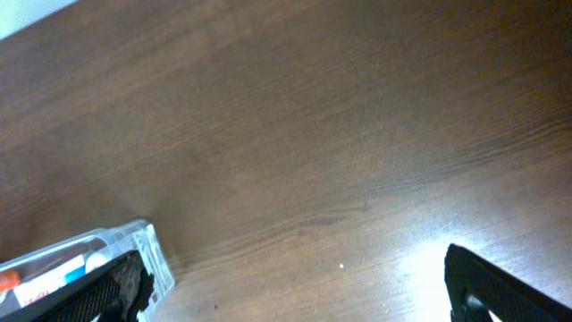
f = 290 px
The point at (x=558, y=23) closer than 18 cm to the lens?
no
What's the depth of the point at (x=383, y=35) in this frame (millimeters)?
369 mm
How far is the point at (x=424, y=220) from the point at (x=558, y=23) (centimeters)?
28.7 cm
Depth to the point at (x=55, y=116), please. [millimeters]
417 mm
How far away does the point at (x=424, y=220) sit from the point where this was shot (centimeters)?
37.5 cm
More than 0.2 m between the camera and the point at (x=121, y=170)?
yes
